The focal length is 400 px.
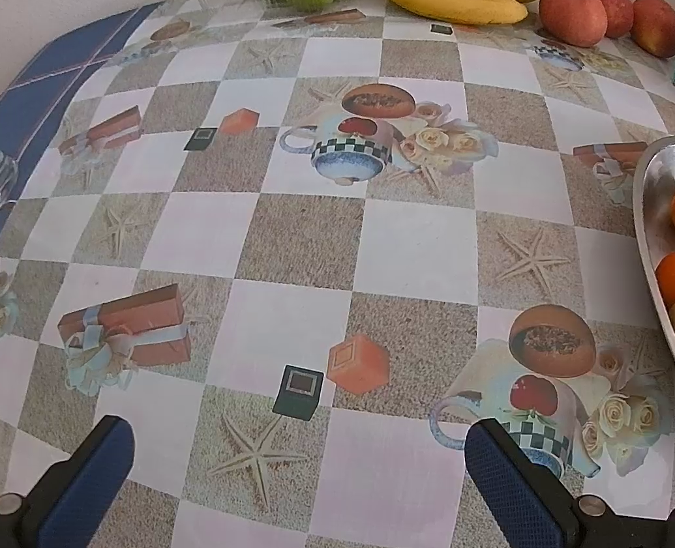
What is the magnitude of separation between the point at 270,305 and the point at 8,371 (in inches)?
7.73

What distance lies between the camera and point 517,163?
0.780 feet

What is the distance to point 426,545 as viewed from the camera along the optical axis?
0.15 meters

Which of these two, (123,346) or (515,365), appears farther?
(123,346)

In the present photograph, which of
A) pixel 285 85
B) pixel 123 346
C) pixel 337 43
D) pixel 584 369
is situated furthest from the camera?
pixel 337 43

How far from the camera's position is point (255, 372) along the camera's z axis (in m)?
0.19

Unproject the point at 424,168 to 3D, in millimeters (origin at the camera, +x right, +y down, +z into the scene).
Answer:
(55, -66, 242)

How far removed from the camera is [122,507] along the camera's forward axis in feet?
0.53

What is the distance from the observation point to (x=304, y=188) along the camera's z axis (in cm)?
24.2

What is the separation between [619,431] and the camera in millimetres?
157

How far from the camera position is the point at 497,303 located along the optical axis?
0.20m

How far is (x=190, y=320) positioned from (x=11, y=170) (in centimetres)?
28.9

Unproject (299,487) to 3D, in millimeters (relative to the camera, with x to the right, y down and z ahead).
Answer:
(-16, 97, 163)

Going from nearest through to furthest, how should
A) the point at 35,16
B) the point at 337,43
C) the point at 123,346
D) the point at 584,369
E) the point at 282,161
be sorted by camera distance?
the point at 584,369, the point at 123,346, the point at 282,161, the point at 337,43, the point at 35,16

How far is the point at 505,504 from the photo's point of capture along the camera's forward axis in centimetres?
7.9

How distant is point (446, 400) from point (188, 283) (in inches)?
6.00

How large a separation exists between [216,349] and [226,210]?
8.9 centimetres

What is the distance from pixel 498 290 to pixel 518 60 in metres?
0.22

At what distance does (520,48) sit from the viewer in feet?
0.97

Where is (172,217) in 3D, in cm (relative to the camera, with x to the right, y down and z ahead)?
(-10.6, -3.8, 24.2)

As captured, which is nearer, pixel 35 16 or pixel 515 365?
pixel 515 365

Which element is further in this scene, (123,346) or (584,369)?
(123,346)

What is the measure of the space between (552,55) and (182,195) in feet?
1.13
